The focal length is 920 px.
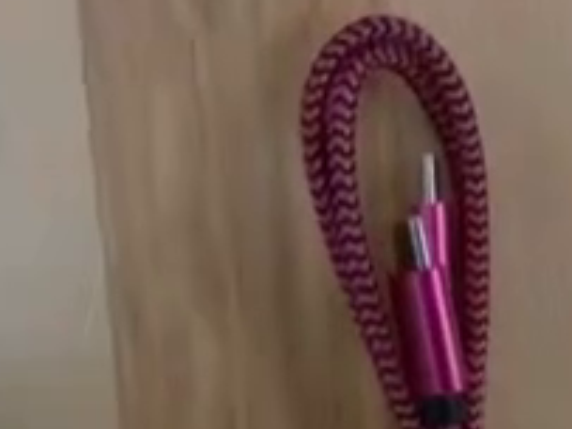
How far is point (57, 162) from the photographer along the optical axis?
0.467 ft

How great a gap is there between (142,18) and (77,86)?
1.4 cm

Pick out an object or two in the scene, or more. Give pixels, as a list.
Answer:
- dark red looped cord (443,238)

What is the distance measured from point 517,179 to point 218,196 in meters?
0.049

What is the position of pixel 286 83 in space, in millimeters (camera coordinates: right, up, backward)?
(1, 20, -147)

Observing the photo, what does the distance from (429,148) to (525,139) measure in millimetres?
20

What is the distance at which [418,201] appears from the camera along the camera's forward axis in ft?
0.458

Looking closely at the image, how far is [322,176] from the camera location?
136 millimetres

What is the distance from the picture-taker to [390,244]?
0.460ft

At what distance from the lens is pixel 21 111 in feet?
0.468

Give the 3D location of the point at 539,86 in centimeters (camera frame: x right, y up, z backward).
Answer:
(4.2, 2.1, -15.2)

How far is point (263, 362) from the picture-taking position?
0.143 meters

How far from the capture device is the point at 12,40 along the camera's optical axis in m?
0.143

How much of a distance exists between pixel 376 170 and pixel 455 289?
0.022 m

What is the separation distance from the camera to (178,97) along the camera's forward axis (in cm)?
14.5
